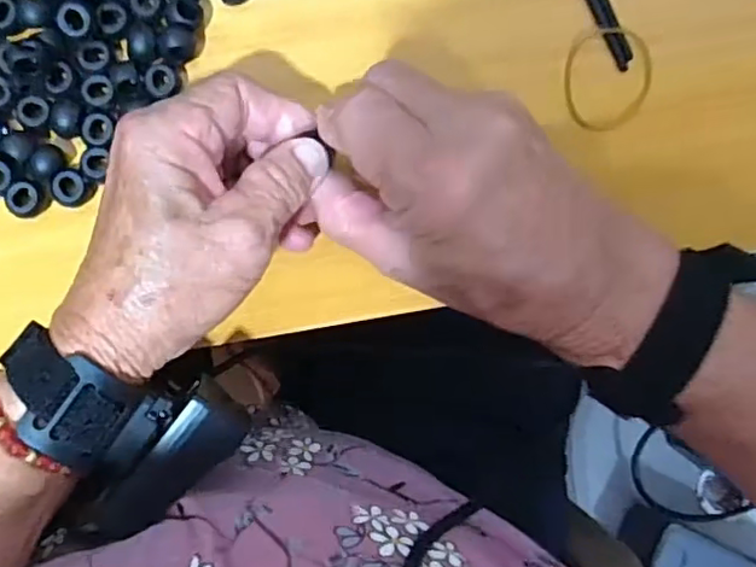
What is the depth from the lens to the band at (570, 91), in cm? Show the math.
Edges: (599, 29), (599, 133)
True size parallel to the image plane ≈ 5.1 cm
Size in pixels = 133 - 29 = 104 px
Focal length ≈ 700 px
Depth = focal length × true size / size in pixels = 700 × 5.1 / 104 = 34.3 cm
